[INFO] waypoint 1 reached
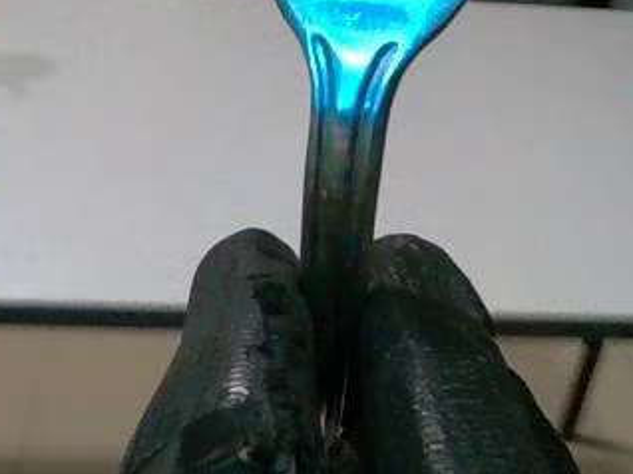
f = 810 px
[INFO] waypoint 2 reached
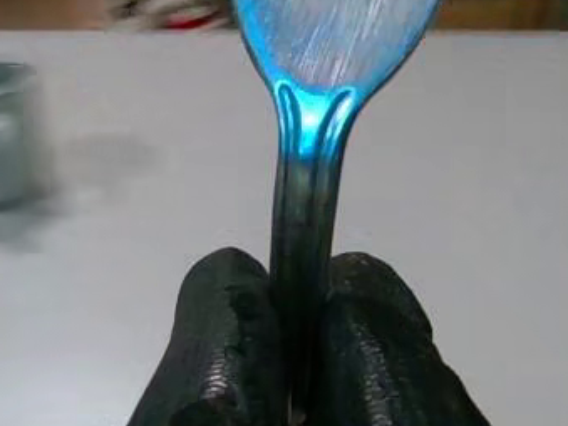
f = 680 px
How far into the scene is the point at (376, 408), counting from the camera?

2.6 inches

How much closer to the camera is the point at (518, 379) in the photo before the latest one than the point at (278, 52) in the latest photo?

1.0 inches

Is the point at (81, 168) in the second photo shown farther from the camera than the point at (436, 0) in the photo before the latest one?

yes

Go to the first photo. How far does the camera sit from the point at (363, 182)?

3.6 inches

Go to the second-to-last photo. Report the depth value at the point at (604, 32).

37.7 inches

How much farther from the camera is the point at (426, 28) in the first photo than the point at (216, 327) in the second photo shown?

1.0 inches

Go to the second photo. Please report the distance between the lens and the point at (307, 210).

3.6 inches

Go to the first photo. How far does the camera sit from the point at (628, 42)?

36.8 inches

